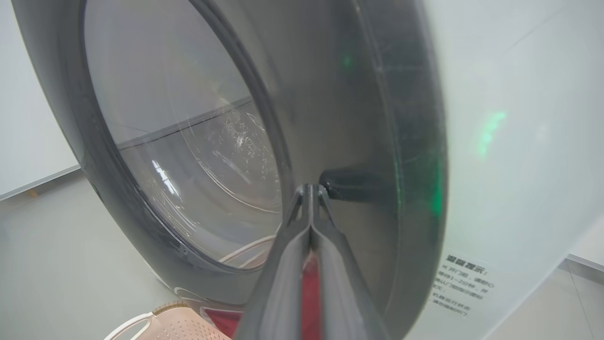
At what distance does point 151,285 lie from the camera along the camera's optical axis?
0.518 m

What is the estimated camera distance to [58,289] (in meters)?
0.477

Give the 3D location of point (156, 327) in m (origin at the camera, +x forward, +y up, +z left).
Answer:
(0.349, -0.244, 0.224)

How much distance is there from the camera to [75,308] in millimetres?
453

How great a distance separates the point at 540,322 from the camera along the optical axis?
0.531 metres

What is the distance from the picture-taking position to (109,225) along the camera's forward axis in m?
0.642

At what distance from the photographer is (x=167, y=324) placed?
0.355m

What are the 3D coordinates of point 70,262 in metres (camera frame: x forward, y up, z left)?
(0.534, -0.224, 0.556)

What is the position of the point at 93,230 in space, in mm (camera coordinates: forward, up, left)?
(620, -169, 571)

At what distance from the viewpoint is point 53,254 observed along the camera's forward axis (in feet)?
1.787

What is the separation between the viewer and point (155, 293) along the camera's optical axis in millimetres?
503

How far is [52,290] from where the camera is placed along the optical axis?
474 millimetres

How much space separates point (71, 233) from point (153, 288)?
313mm
